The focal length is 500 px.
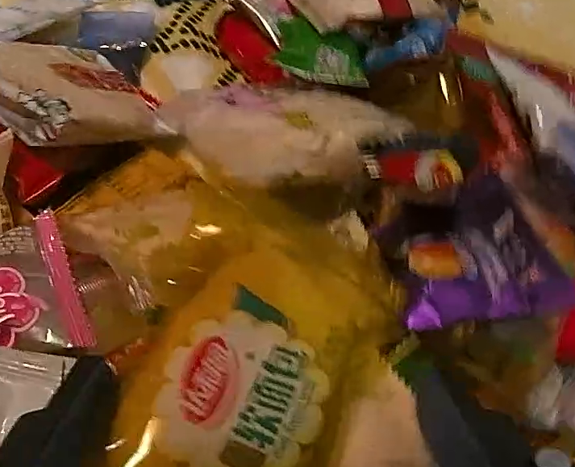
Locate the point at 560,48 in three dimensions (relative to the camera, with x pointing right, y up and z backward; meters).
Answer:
(0.216, 0.145, -0.330)

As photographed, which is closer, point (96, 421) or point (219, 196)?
point (96, 421)

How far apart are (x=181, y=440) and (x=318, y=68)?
19.0 cm

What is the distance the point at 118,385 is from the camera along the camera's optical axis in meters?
0.098

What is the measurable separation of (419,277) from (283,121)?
81 mm

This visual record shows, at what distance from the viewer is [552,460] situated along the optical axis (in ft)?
0.230

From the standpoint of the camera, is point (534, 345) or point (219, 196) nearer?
point (534, 345)

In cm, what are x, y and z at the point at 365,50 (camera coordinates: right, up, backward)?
(4.0, 9.3, -23.9)

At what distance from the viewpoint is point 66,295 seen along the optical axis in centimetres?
13.3

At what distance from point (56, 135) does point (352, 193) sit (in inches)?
4.47

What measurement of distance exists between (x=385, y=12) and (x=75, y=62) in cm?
15.9

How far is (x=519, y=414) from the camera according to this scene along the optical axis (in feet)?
0.466

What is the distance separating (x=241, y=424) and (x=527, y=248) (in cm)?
10.0

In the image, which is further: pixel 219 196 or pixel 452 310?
pixel 219 196

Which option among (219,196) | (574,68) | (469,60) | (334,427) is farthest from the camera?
(574,68)

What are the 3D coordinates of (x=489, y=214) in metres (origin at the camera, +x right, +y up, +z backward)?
(0.065, 0.006, -0.151)

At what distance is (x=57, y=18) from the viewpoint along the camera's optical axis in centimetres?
25.0

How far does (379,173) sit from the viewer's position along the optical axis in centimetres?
13.8

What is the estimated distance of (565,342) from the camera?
0.510ft

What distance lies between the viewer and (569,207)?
166mm

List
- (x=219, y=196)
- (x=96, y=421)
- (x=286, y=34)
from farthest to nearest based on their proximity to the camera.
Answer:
(x=286, y=34) > (x=219, y=196) > (x=96, y=421)

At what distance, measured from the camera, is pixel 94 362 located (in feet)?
0.309

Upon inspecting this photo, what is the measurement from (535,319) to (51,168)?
0.597ft
